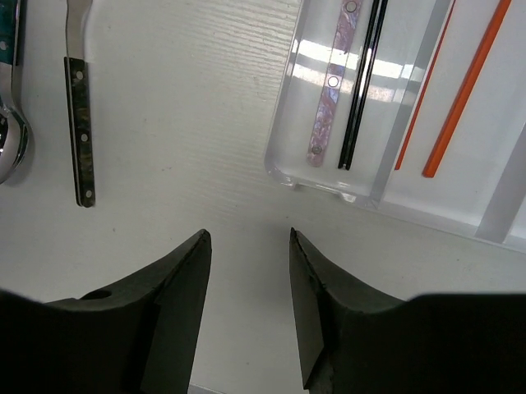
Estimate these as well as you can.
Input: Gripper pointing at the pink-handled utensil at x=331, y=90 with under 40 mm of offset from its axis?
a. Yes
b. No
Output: b
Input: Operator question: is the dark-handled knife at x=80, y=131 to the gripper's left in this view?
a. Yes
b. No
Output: a
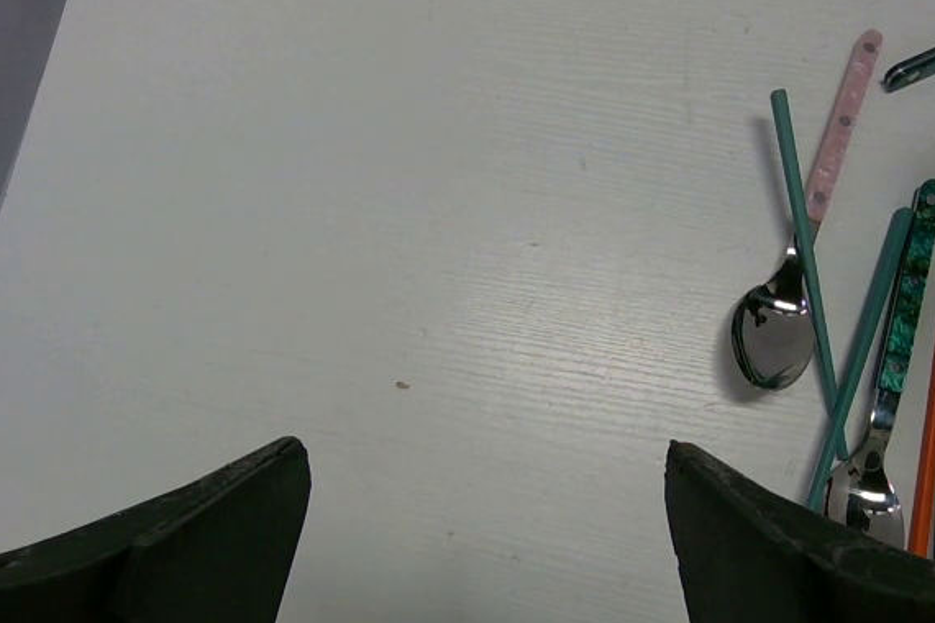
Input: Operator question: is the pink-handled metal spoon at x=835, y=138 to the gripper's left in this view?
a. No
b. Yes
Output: a
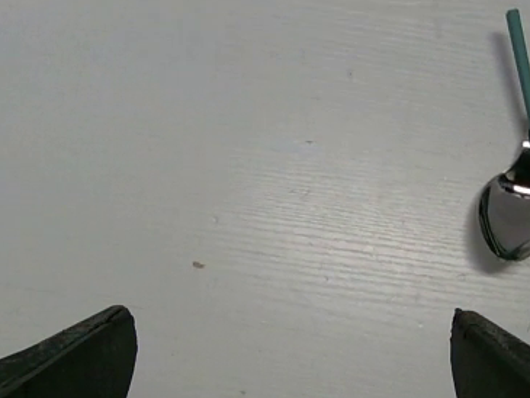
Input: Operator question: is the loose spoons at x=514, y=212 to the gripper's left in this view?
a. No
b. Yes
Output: a
